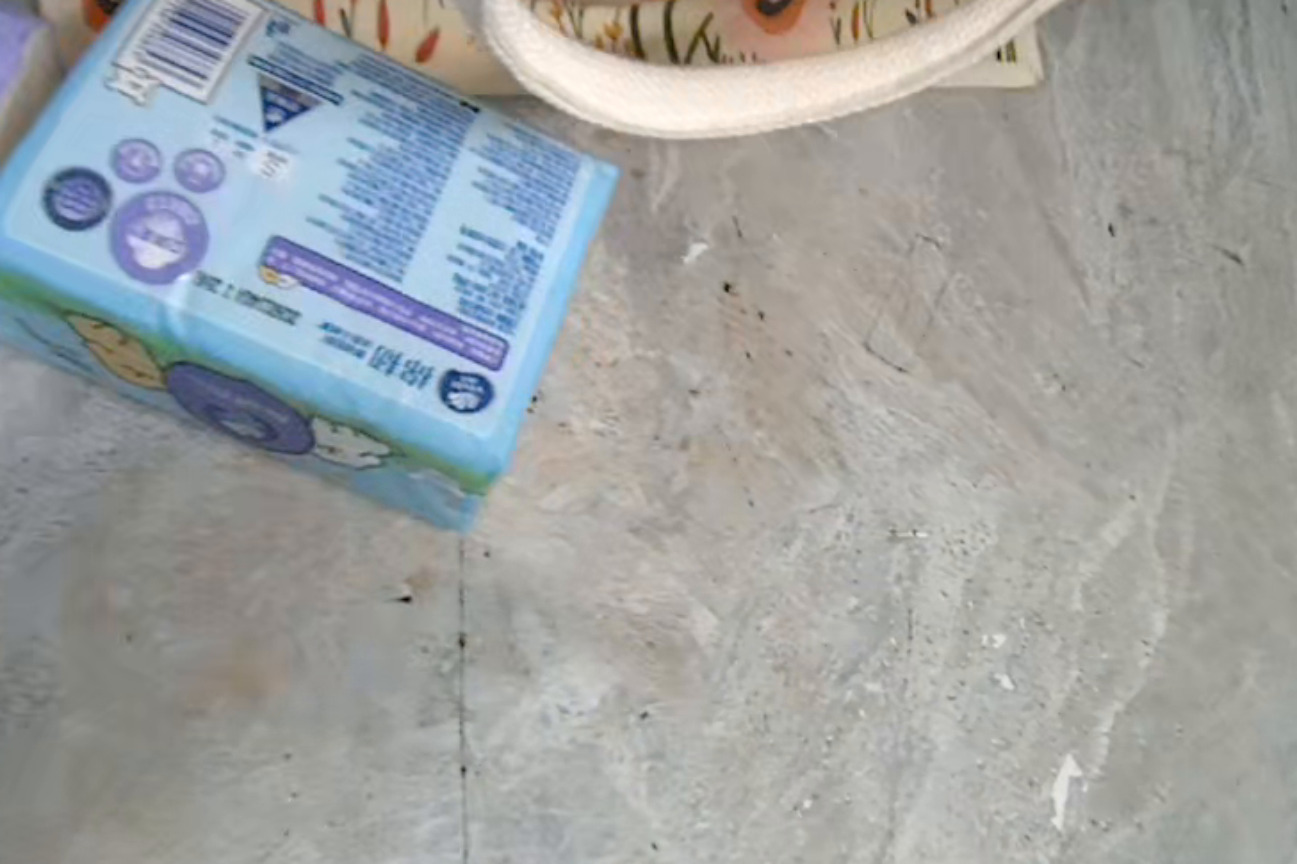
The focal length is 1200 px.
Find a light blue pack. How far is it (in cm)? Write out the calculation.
Pixel: (264, 228)
Endpoints: (39, 123), (543, 364)
Apparent size = sqrt((543 - 39)^2 + (364 - 123)^2) = 559 px
Actual size: about 13.6 cm
Depth = focal length * actual size / apparent size = 1200 * 13.6 / 559 = 29.2 cm
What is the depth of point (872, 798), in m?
0.36
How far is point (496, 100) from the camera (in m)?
0.41
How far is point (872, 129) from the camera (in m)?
0.46
